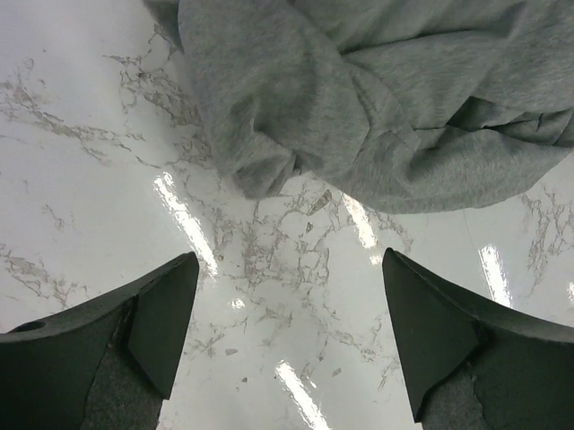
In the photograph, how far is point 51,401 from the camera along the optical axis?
0.206ft

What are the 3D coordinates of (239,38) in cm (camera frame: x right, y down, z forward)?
(-2.9, -10.0, 19.6)

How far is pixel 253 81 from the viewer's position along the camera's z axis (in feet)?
0.664

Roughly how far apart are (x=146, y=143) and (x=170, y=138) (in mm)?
17

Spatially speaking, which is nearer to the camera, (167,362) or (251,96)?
(167,362)

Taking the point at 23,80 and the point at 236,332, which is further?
the point at 236,332

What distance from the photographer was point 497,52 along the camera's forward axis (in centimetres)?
21.1

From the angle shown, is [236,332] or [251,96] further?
[236,332]

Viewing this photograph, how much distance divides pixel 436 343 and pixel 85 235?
0.795ft

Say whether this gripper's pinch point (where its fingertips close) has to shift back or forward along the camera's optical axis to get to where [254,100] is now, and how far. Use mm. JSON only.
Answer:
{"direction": "forward", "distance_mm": 60}

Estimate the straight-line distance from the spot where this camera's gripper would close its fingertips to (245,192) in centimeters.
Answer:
11.9

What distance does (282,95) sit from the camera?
211mm

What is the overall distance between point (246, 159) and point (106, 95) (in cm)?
10.1

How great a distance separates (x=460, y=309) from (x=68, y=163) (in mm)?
248

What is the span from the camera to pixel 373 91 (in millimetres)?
228

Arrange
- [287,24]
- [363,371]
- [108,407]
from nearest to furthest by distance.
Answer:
[108,407], [287,24], [363,371]

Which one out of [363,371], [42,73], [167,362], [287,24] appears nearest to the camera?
[167,362]

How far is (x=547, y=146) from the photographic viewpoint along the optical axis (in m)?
0.263

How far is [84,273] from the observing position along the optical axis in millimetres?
256

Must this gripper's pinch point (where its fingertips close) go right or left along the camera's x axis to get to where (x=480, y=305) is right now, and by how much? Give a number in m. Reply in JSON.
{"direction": "right", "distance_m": 0.050}

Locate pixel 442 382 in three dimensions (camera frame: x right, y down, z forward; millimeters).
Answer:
(39, 43, 91)

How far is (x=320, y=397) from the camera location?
1.107 ft

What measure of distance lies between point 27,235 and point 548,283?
46.7cm

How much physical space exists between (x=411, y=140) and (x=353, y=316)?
0.164 meters

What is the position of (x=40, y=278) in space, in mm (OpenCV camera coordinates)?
(-181, 44, 250)

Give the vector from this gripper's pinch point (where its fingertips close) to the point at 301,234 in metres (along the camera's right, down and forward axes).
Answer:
(0.009, -0.004, 0.135)

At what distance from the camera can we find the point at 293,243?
0.935 feet
